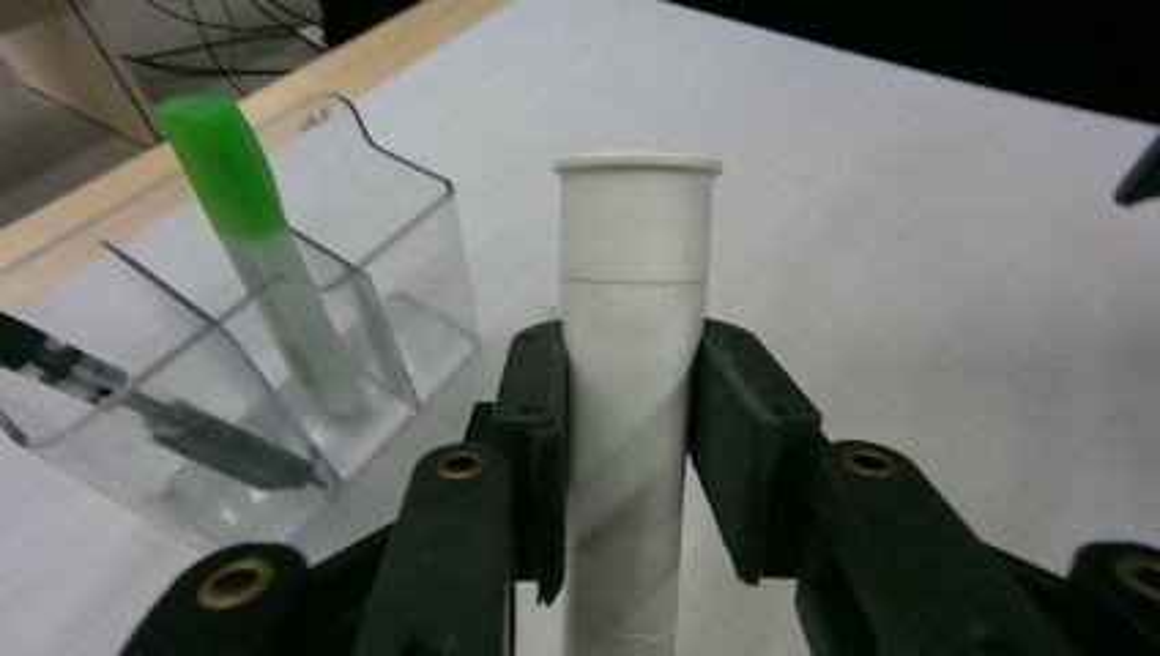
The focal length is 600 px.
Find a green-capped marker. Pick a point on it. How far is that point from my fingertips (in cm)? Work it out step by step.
Where the fingertips would meet: at (630, 367), depth ≈ 11.4 cm
Green-capped marker: at (236, 206), depth ≈ 17.9 cm
Ahead = object depth - fingertip depth = 17.9 - 11.4 = 6.5 cm
Right of the fingertips ≈ -11.4 cm
Down from the fingertips ≈ -4.5 cm
Distance = √(ahead² + right² + down²) = √(6.5² + (-11.4)² + (-4.5)²) = 13.9 cm
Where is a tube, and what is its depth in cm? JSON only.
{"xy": [636, 274], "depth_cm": 8.0}
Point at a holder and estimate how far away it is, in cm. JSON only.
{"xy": [414, 230], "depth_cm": 18.8}
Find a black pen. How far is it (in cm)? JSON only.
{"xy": [176, 422], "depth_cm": 14.8}
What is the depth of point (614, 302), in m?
0.082
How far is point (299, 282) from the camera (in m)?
0.160
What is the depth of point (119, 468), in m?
0.140
